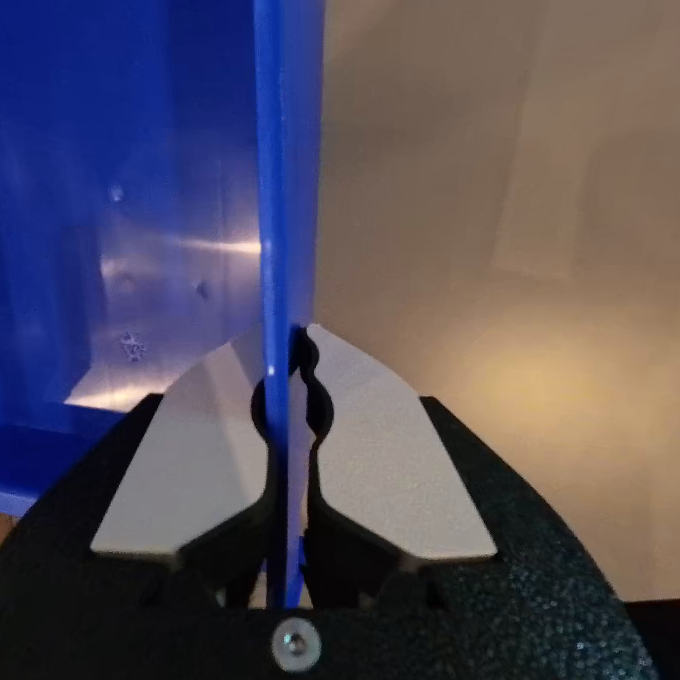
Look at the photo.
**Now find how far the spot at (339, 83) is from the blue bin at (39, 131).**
16.4 cm

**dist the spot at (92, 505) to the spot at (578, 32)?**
32.1 cm

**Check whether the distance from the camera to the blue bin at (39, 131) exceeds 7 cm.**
Yep

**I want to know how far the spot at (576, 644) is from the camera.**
5.6 cm

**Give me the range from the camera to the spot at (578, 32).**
25.4 cm

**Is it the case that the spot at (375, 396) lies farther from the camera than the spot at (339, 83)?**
Nope

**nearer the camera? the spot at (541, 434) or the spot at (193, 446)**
The spot at (193, 446)

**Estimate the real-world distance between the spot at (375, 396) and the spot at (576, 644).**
5.4 cm

